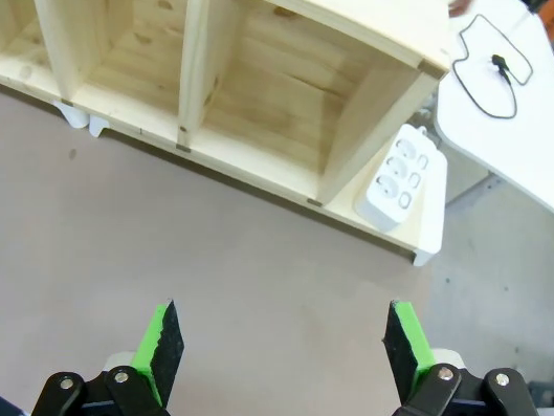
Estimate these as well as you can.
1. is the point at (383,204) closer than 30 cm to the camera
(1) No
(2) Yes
(1) No
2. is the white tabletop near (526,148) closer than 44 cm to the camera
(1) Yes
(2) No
(2) No
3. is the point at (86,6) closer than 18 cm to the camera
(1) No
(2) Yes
(1) No
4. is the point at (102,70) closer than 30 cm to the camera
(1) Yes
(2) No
(2) No
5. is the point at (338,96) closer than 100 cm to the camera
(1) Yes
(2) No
(1) Yes
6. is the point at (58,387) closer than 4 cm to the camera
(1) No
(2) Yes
(1) No
